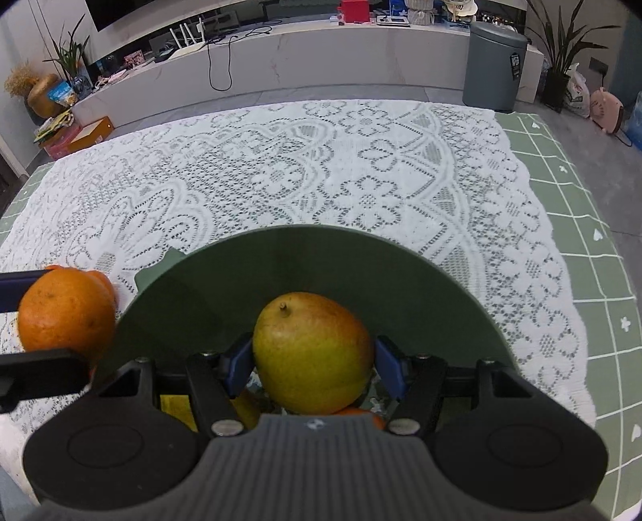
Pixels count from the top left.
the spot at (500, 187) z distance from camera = 25.2 cm
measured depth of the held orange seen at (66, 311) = 7.4 cm
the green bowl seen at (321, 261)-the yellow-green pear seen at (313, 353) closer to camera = The yellow-green pear
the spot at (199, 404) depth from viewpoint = 6.5 cm
